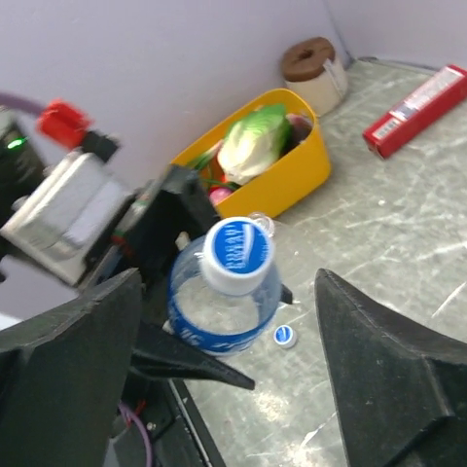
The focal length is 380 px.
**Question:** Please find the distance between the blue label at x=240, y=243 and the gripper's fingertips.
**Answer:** Approx. 2.4cm

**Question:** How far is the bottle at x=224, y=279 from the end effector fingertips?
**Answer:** Approx. 1.7cm

